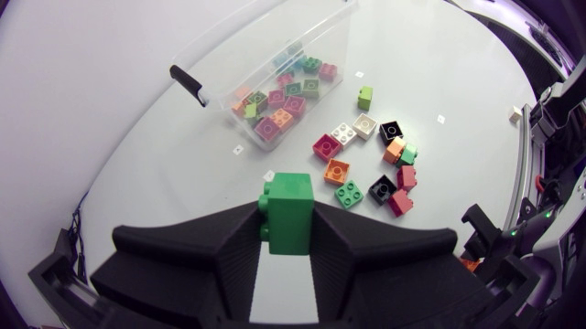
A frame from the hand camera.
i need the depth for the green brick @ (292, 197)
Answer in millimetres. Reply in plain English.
The camera sees the green brick @ (292, 197) at a depth of 87 millimetres.
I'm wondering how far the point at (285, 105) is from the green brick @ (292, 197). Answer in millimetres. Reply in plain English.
The distance of the green brick @ (292, 197) from the point at (285, 105) is about 233 millimetres.
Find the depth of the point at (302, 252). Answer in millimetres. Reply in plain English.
Along the camera's viewing axis, the point at (302, 252) is 91 millimetres out.
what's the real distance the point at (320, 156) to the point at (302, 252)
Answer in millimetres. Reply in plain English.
Measured in 3D, the distance from the point at (320, 156) to the point at (302, 252) is 247 millimetres.
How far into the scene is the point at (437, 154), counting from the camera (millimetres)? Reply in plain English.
The z-distance from the camera to the point at (437, 154) is 286 millimetres.
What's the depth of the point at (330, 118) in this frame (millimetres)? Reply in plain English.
The distance between the camera and the point at (330, 118) comes out to 368 millimetres.
